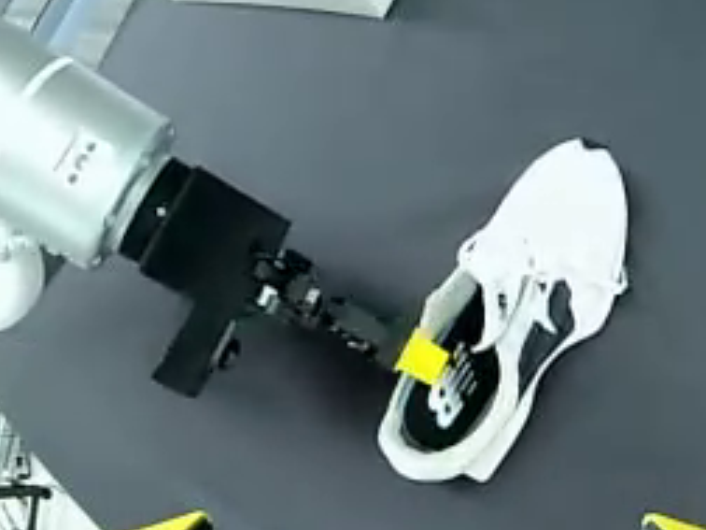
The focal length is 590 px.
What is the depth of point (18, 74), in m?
0.228
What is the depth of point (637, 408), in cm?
44.0
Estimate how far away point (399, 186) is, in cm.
53.8
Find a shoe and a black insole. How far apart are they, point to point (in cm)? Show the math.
Shoe: at (533, 287), depth ≈ 40.4 cm
Black insole: at (446, 408), depth ≈ 43.4 cm
Gap in the image plane ≈ 10.6 cm
Depth gap = 43.4 - 40.4 = 3.0 cm
Total distance = √(gap in the image plane² + depth gap²) = √(10.6² + 3.0²) = 11.0 cm
